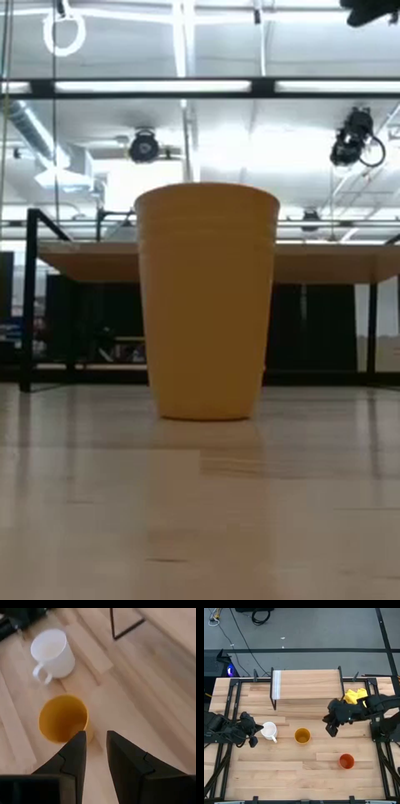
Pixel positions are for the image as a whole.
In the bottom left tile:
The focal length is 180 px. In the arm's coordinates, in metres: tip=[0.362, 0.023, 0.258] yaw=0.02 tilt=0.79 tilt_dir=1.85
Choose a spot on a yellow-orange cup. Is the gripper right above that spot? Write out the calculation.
Yellow-orange cup: pixel (63, 719)
Going straight down, the gripper lands at: (121, 768)
Error right in the picture: about -0.105 m
Error up in the picture: about 0.092 m
Picture right, in the arm's axes = (cos(yaw), sin(yaw)) = (cos(0.02), sin(0.02)) = (1.000, 0.020)
Picture up, in the arm's axes = (-sin(yaw), cos(yaw)) = (-0.020, 1.000)
Move = error right * picture right + error up * picture up = -0.105 * (1.000, 0.020) + 0.092 * (-0.020, 1.000) = (-0.107, 0.090) m
Goal = tip + move = (0.362, 0.023) + (-0.107, 0.090) = (0.255, 0.113) m
Distance to move = sqrt((-0.107)^2 + 0.090^2) = 0.140 m
Lined up (within 0.02 m)? 0.140 >= 0.02, so no
